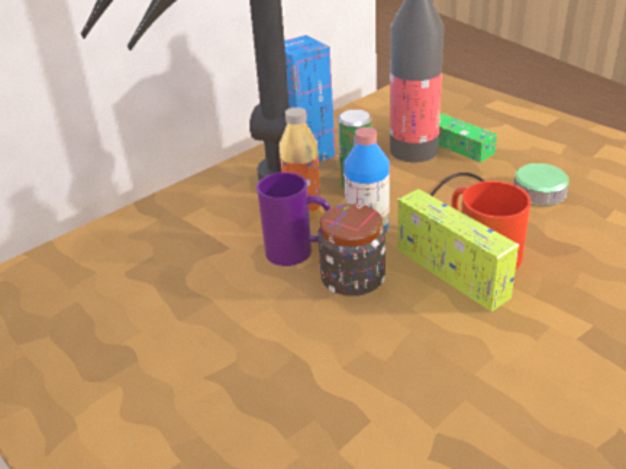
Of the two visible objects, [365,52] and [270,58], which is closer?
[270,58]

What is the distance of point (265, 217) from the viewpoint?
92.5 centimetres

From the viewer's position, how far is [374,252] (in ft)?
2.83

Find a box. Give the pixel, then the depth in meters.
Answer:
[457, 249], 0.863 meters

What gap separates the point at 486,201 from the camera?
0.95m

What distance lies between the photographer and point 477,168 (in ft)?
3.77

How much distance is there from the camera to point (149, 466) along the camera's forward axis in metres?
0.71

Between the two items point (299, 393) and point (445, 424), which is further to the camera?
point (299, 393)

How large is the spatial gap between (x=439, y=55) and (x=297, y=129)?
0.950 feet

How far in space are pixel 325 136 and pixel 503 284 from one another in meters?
0.46

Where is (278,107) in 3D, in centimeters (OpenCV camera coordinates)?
(-5.3, -19.8, 104.4)

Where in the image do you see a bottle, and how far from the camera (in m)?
[302,154], 0.980 m

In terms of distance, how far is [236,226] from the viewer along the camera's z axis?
1.05m

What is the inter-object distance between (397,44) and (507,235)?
0.38m

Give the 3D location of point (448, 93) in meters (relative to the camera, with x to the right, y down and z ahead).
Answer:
(0.289, -0.301, 1.404)

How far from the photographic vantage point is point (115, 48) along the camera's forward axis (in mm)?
1174

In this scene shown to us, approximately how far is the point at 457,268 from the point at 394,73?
1.277 feet

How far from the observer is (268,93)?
1030 mm

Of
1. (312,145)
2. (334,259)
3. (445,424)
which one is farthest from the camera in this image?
(312,145)
